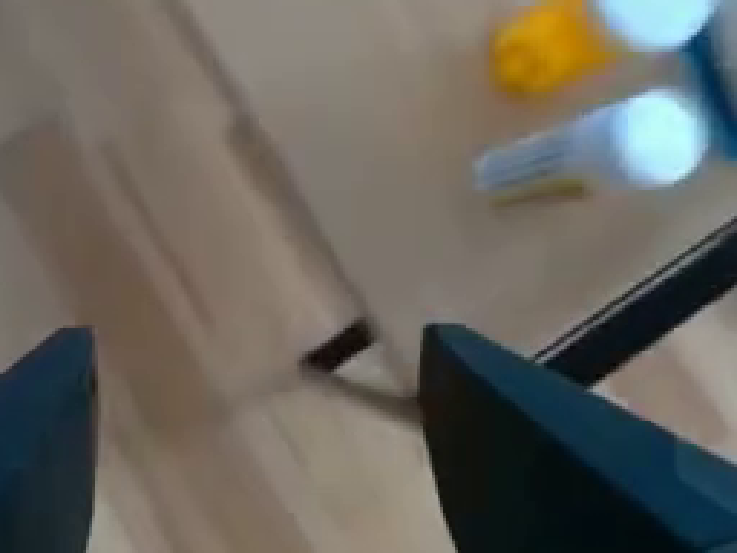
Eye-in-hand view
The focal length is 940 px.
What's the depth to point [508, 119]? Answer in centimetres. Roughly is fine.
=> The depth is 27 cm.
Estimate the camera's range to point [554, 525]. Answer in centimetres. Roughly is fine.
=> Approximately 8 cm.
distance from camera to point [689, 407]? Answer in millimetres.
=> That's 453 mm.
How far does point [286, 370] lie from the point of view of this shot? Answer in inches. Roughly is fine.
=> Estimated at 16 in.
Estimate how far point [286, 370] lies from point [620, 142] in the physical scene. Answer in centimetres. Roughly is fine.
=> The distance is about 23 cm.
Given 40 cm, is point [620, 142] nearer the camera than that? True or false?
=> true
